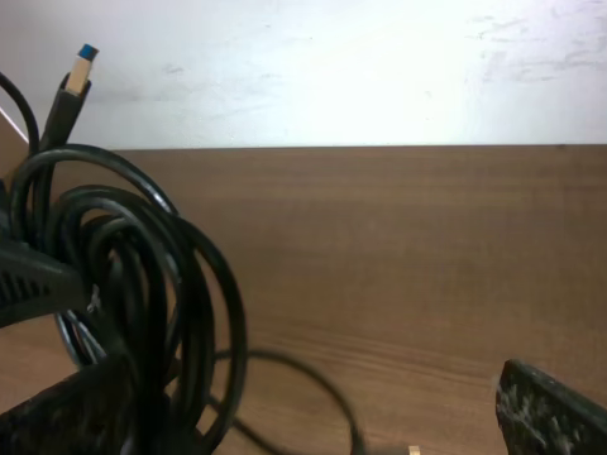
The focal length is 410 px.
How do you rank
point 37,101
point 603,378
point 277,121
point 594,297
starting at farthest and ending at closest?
point 37,101 > point 277,121 > point 594,297 > point 603,378

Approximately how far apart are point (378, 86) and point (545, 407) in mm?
652

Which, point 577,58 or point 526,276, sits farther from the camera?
point 577,58

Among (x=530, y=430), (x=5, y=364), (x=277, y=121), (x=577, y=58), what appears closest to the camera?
(x=530, y=430)

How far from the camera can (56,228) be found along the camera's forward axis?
164mm

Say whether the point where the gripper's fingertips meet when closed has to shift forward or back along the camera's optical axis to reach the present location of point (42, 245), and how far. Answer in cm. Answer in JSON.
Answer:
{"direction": "forward", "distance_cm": 7.3}

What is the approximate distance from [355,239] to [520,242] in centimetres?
22.1

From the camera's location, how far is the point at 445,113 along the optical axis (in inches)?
26.08

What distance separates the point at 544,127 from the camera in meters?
0.629

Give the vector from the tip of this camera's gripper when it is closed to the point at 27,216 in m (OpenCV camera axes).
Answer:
(-0.113, -0.039, 0.072)

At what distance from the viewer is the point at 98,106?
886 millimetres

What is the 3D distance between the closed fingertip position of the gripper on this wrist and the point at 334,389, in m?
0.386

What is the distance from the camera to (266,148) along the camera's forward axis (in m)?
0.823

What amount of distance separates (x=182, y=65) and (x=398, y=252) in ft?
1.686

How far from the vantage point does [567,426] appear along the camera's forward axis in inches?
2.68

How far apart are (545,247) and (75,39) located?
87.1 cm

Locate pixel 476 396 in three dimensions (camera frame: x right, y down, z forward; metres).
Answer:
(0.177, 0.173, 0.411)

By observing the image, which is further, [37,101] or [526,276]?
[37,101]

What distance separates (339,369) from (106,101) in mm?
740

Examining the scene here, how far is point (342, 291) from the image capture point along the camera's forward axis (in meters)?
0.542

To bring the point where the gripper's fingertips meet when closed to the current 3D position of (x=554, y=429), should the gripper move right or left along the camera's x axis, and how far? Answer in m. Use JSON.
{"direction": "right", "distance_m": 0.042}

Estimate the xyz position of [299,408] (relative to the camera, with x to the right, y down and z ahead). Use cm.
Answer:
(-0.4, 19.7, 44.7)

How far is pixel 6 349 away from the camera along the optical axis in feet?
1.985

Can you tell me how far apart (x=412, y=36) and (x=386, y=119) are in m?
0.147

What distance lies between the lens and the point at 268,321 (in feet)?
1.756

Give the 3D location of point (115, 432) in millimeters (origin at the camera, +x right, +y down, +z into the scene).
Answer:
(-40, 44, 88)

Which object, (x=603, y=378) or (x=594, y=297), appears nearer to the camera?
(x=603, y=378)
